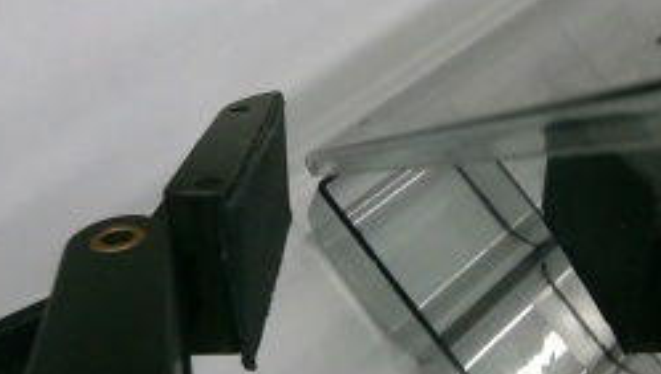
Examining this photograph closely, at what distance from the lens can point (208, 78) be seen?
0.215 metres

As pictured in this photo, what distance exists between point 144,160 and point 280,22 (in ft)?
0.243

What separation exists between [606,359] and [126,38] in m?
0.213

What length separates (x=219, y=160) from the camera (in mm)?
89

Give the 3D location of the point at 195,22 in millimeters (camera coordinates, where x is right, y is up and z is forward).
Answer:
(-51, 63, 221)

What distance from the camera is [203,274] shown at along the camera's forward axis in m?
0.084

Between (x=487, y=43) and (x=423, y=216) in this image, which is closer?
(x=423, y=216)

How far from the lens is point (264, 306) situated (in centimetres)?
9.9

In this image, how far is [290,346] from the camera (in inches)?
7.63

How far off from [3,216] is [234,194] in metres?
0.143

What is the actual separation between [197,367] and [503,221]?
0.389ft

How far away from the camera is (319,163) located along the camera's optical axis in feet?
0.665

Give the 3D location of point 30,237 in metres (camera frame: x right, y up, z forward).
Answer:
(-0.095, -0.016, 0.191)

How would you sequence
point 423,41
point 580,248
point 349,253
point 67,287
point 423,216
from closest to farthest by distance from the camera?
point 67,287
point 580,248
point 349,253
point 423,216
point 423,41

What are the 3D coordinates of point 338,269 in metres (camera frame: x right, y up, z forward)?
(0.003, -0.028, 0.201)

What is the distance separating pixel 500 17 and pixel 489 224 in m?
0.094

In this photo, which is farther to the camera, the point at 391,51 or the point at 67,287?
the point at 391,51

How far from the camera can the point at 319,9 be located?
0.231 m

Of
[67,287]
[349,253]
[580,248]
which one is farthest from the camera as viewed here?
[349,253]

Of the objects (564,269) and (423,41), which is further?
(423,41)

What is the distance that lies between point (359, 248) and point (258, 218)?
7.3 centimetres

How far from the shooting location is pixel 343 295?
0.658 feet

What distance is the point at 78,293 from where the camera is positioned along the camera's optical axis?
69mm
